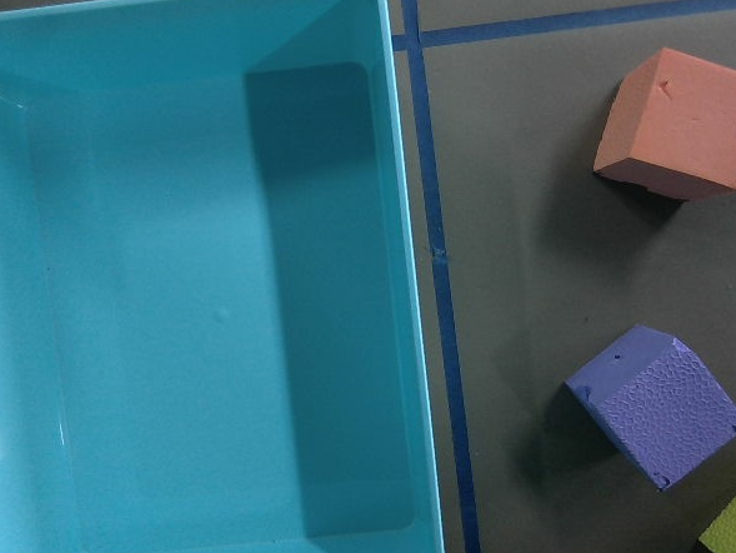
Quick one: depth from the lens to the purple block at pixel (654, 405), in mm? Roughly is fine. 316 mm.
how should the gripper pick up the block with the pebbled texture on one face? Rotate the jaws to line up with two opposite side faces, then grip gently so the surface doesn't get dented.
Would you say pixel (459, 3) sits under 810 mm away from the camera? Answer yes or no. Yes.
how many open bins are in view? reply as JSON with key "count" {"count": 1}
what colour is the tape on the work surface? The tape is dark blue.
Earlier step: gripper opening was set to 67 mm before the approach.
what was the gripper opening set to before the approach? 67 mm
